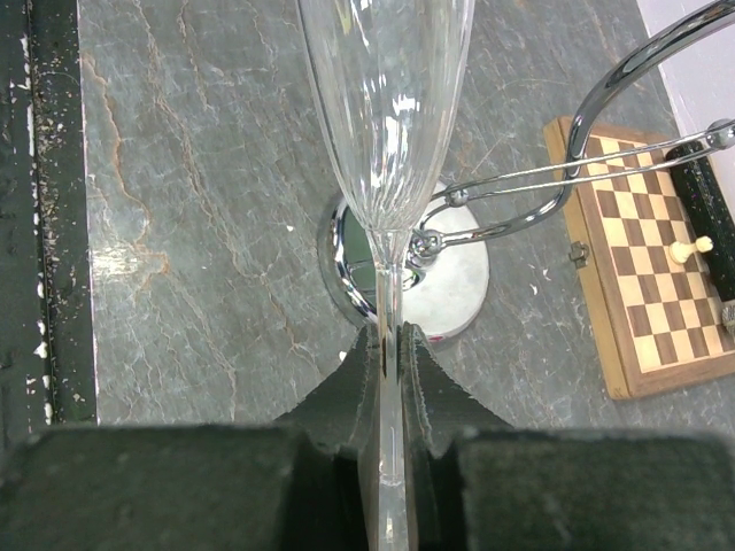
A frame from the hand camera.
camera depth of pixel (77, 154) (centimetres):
30.9
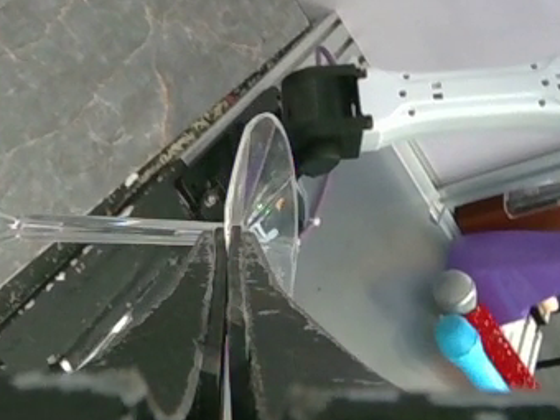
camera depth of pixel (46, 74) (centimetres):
56.6
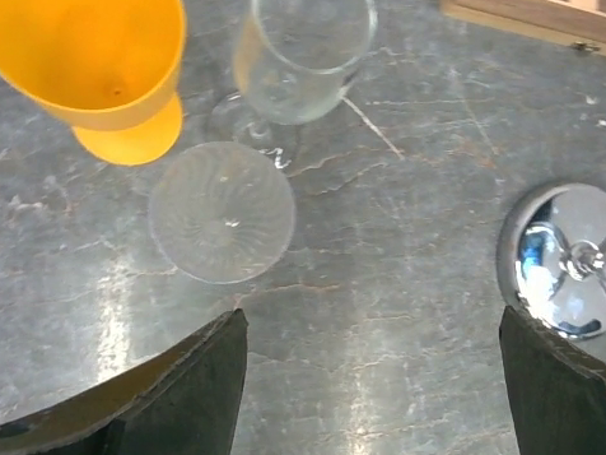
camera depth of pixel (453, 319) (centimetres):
45.3
